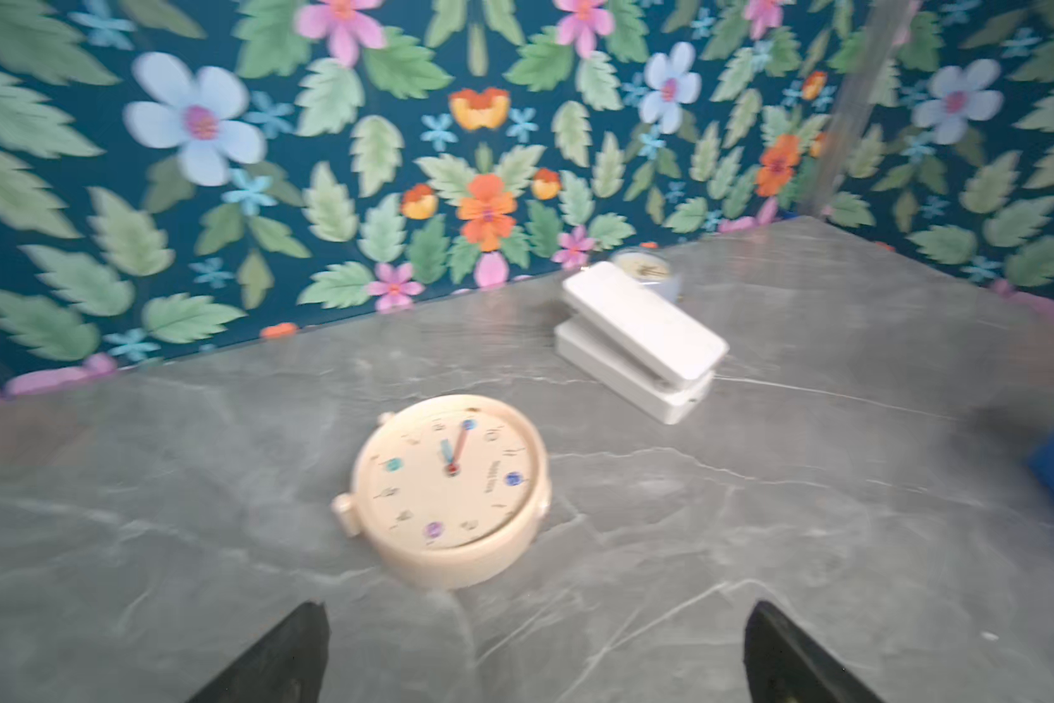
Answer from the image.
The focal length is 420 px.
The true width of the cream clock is 129 millimetres.
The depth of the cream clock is 274 millimetres.
